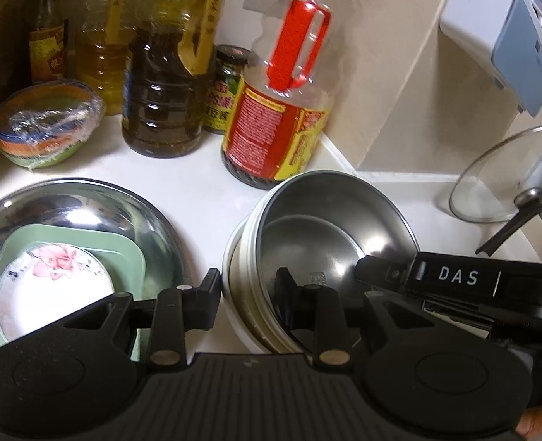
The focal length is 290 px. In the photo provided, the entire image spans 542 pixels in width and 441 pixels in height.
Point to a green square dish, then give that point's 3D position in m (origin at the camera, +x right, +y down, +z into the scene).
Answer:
[118, 253], at (-0.129, 0.030, 0.221)

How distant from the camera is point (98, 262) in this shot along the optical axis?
197 mm

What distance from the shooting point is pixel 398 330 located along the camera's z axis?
0.231 feet

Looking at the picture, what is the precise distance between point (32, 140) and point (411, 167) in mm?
489

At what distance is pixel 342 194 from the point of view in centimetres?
18.0

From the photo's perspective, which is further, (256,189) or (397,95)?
(256,189)

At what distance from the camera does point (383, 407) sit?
1.79 inches

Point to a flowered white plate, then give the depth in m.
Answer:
[57,281], 0.184 m

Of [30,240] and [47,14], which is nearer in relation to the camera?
[30,240]

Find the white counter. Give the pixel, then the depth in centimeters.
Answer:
[196,199], 31.3 centimeters

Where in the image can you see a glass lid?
(508, 176)

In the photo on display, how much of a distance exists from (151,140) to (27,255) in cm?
20.0

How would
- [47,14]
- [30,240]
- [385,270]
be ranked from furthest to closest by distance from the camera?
[47,14], [30,240], [385,270]

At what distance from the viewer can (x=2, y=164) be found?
23.4 centimetres

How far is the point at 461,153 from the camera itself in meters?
0.44

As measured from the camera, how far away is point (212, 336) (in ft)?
0.71

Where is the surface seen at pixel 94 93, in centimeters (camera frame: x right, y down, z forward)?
(-20.3, -14.5, 26.5)

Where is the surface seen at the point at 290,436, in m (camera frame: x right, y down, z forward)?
(0.004, 0.038, 0.041)

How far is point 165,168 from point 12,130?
0.19 metres

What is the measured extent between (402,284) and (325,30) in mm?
235

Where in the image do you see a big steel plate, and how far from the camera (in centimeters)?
(64, 206), 21.2 centimeters

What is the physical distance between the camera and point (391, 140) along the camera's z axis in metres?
0.33
